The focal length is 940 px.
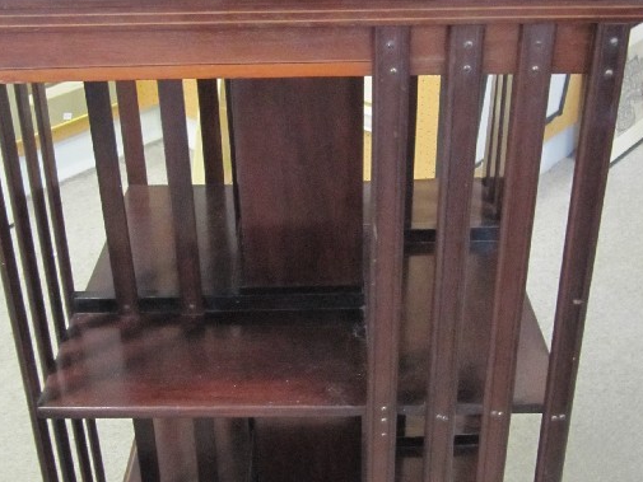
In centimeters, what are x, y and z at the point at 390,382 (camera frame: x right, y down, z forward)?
(7, 15, 100)

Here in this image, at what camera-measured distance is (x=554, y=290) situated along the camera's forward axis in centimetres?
238

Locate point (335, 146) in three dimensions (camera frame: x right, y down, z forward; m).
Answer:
(0.02, -0.12, 1.20)

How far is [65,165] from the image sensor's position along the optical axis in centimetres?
300

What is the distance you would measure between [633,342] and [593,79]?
147cm

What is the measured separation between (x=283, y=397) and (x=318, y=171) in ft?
1.07

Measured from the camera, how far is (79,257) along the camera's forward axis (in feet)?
8.32

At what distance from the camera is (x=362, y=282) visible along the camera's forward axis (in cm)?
124

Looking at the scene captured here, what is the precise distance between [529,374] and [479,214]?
37cm

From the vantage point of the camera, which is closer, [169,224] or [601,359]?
[169,224]

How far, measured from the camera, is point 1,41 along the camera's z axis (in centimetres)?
87

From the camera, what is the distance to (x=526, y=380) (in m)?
1.07

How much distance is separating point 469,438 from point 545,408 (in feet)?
1.53

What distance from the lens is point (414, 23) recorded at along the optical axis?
857 millimetres

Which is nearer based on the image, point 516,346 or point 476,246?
point 516,346

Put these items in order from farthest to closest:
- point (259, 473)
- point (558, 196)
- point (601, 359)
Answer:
1. point (558, 196)
2. point (601, 359)
3. point (259, 473)

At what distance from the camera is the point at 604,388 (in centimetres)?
207

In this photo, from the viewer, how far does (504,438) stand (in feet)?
3.42

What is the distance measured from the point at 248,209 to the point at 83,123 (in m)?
1.94

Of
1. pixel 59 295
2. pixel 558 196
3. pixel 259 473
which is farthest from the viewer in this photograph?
pixel 558 196

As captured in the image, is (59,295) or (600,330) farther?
(600,330)

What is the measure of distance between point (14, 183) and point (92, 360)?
239 mm

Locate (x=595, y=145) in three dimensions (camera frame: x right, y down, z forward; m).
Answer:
(0.26, -0.09, 0.90)
